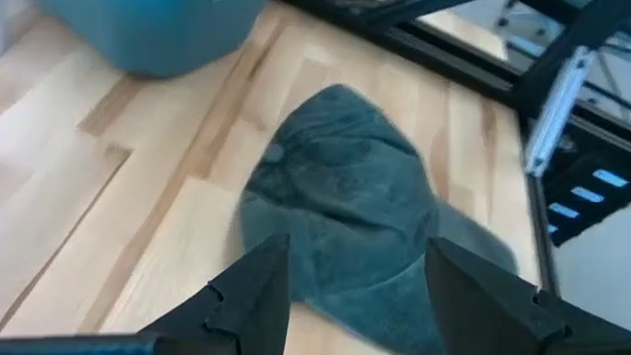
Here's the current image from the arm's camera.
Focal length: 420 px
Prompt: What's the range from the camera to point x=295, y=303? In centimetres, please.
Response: 28.3 cm

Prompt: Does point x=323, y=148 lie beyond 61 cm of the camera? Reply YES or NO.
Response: NO

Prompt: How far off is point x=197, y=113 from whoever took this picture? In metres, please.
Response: 0.352 m

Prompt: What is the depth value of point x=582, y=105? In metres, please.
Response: 0.541 m

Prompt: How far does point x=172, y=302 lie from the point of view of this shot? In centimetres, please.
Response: 25.8 cm

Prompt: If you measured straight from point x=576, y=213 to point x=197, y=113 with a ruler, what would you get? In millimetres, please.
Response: 557 mm

